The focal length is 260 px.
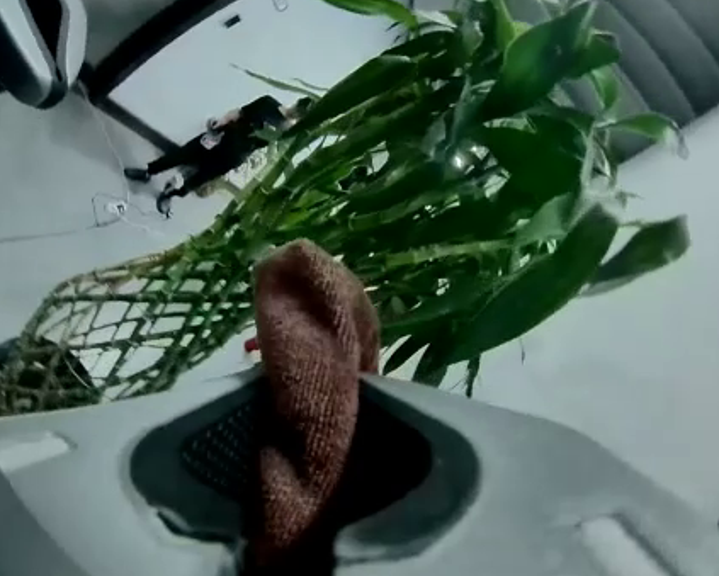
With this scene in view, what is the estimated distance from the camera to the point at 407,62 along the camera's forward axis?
235mm

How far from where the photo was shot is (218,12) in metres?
1.108

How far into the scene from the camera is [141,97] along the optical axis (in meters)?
1.392

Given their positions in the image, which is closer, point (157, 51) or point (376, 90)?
point (376, 90)

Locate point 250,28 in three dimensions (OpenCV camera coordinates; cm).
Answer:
(-87.0, -225.5, 138.7)

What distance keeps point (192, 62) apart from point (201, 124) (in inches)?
30.88

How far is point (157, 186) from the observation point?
1824mm

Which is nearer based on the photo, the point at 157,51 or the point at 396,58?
the point at 396,58

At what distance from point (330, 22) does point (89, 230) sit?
286.0 cm

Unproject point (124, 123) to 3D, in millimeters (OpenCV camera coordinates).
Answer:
(-2252, -1536, 1498)

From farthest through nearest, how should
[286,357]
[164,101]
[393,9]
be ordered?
[164,101]
[393,9]
[286,357]

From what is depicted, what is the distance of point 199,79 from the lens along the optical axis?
158.9 cm

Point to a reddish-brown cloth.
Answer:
(310, 393)

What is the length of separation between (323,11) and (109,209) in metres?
2.638

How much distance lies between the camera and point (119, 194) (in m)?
1.389

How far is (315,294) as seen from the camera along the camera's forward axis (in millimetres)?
92

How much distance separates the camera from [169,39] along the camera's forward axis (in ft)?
3.572

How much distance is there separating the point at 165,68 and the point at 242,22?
31.83 inches
